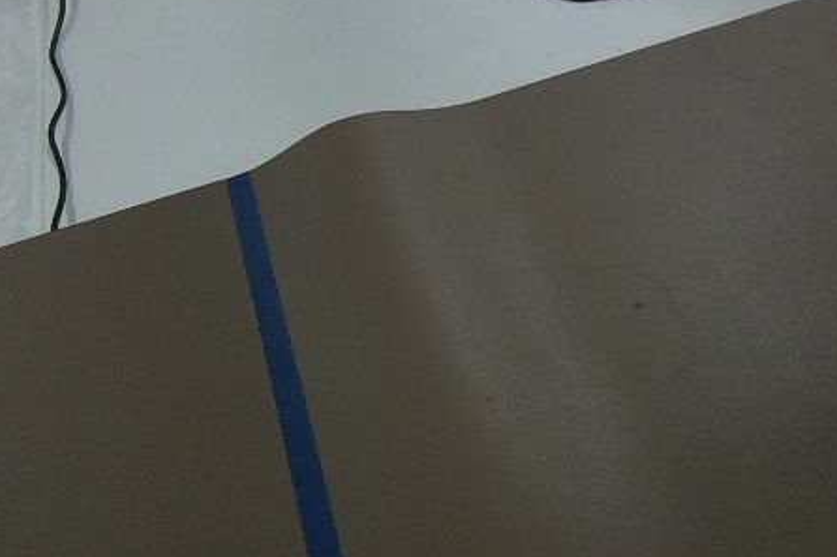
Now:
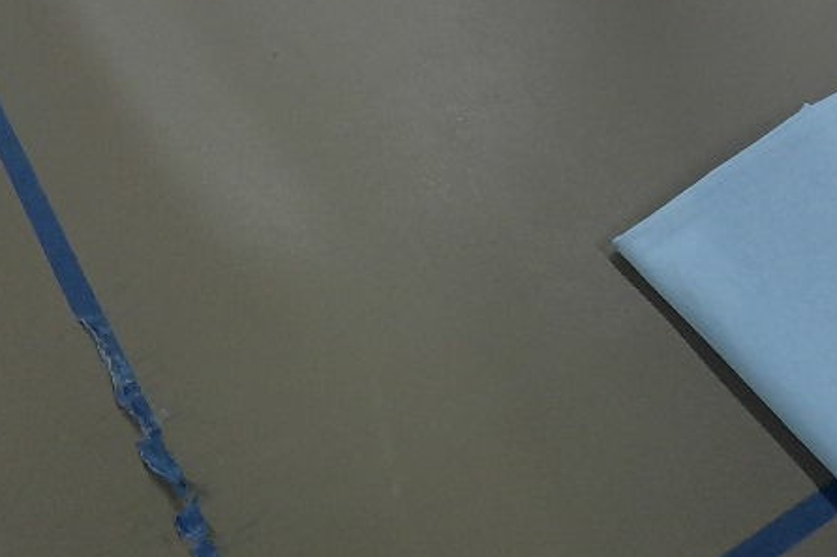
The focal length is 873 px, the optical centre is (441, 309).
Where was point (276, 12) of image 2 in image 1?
[646, 241]
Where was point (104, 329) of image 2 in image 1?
out of view
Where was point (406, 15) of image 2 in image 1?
[831, 273]
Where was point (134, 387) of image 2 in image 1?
out of view
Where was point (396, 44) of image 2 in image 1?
[817, 315]
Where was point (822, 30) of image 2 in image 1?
out of view
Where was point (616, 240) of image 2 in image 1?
out of view
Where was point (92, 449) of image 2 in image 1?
out of view
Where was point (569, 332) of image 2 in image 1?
out of view
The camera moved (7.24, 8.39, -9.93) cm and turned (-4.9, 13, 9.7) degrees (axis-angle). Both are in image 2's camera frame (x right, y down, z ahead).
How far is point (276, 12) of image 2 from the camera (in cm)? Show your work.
Same point in image 1: (646, 241)
Lens distortion: small
Corrected for the turn = (646, 241) rotated by (4.9, -13, -9.7) degrees = (426, 151)
Disparity in x = 426 - 276 = 150 px
Pixels from centre = 426 - 441 = -15 px
Depth = (focal length × move right - pixels from centre × move ahead) / disparity = (873 × 7.24 - (-15) × (-9.93)) / 150 = (6320.52 - 148.95) / 150 = 6171.57 / 150 = 41.1 cm
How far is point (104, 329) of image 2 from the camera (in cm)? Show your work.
Same point in image 1: out of view, so can't triangulate
Estimated depth ≈ 33.4 cm
